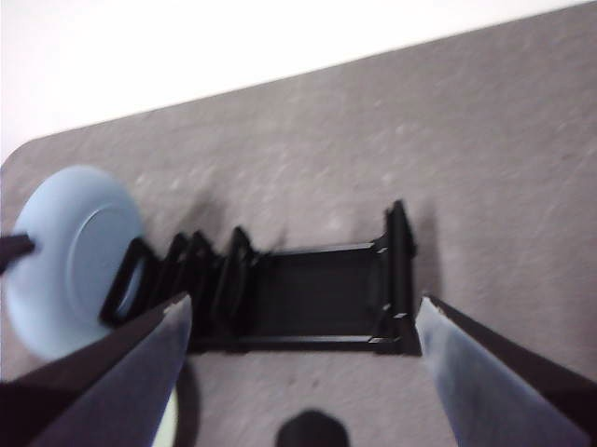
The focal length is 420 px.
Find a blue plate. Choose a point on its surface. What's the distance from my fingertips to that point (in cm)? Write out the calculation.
Where the fingertips would meet: pixel (305, 303), depth ≈ 13.4 cm
Blue plate: pixel (81, 219), depth ≈ 38.7 cm
Ahead = object depth − fingertip depth = 38.7 − 13.4 = 25.3 cm
Right of the fingertips ≈ -20.5 cm
Down from the fingertips ≈ -2.9 cm
Distance = √(ahead² + right² + down²) = √(25.3² + (-20.5)² + (-2.9)²) = 32.7 cm
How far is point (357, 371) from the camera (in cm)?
37.9
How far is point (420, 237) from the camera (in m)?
0.441
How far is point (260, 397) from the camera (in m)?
0.396
